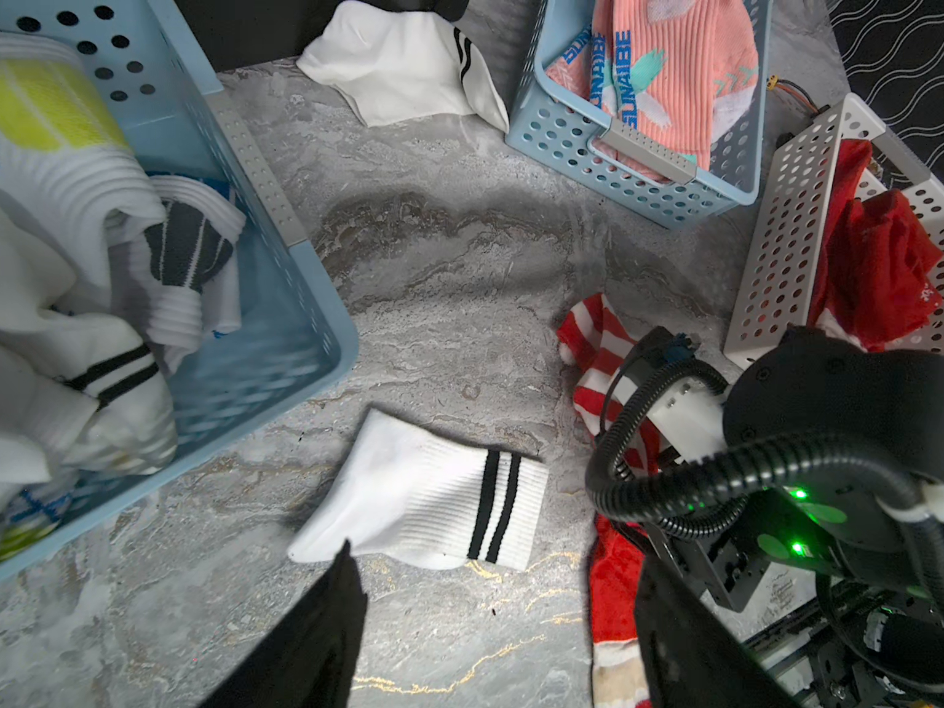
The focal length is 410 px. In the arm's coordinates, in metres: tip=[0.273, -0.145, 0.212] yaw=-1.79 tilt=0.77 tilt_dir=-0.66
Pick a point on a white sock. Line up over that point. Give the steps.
White sock: at (430, 501)
Going straight down, the gripper lands at: (391, 495)
Error right in the picture ≈ 0.027 m
Error up in the picture ≈ -0.004 m
Picture right, in the arm's axes = (cos(yaw), sin(yaw)) = (cos(-1.79), sin(-1.79)) = (-0.217, -0.976)
Picture up, in the arm's axes = (-sin(yaw), cos(yaw)) = (0.976, -0.217)
Move = error right × picture right + error up × picture up = 0.027 × (-0.217, -0.976) + (-0.004) × (0.976, -0.217) = (-0.010, -0.025) m
Target = tip + move = (0.273, -0.145) + (-0.010, -0.025) = (0.263, -0.170) m
Distance to move = √((-0.010)² + (-0.025)²) = 0.027 m
Lined up to begin with (within 0.02 m)? 0.027 ≥ 0.02, so no
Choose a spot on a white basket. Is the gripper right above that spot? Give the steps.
White basket: at (783, 252)
Going straight down, the gripper lands at: (391, 495)
Error right in the picture ≈ 0.350 m
Error up in the picture ≈ 0.198 m
Picture right, in the arm's axes = (cos(yaw), sin(yaw)) = (cos(-1.79), sin(-1.79)) = (-0.217, -0.976)
Picture up, in the arm's axes = (-sin(yaw), cos(yaw)) = (0.976, -0.217)
Move = error right × picture right + error up × picture up = 0.350 × (-0.217, -0.976) + 0.198 × (0.976, -0.217) = (0.117, -0.385) m
Target = tip + move = (0.273, -0.145) + (0.117, -0.385) = (0.390, -0.530) m
Distance to move = √(0.117² + (-0.385)²) = 0.402 m
Lined up (within 0.02 m)? 0.402 ≥ 0.02, so no
